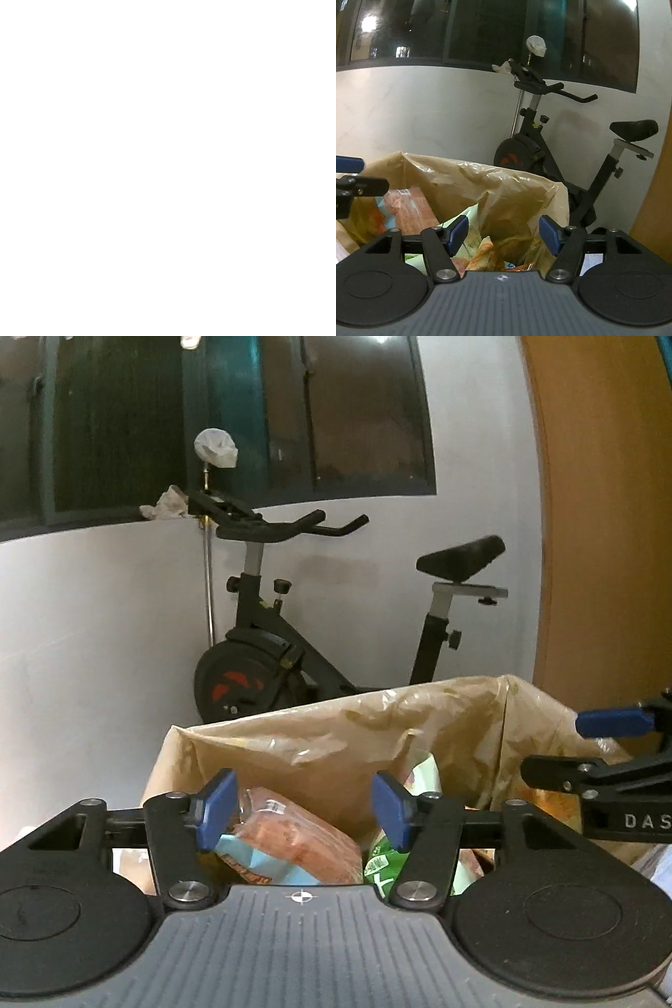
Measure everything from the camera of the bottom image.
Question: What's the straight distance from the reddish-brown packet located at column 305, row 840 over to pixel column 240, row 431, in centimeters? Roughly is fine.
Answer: They're about 175 cm apart.

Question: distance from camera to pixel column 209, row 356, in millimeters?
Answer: 1338 mm or so.

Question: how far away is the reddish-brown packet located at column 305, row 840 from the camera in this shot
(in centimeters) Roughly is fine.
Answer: About 22 cm.

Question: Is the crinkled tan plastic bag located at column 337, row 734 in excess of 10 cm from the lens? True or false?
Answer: True

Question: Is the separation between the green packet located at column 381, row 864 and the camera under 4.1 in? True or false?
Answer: False

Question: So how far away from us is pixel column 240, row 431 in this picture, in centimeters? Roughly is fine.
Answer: Pixel column 240, row 431 sits about 145 cm away.

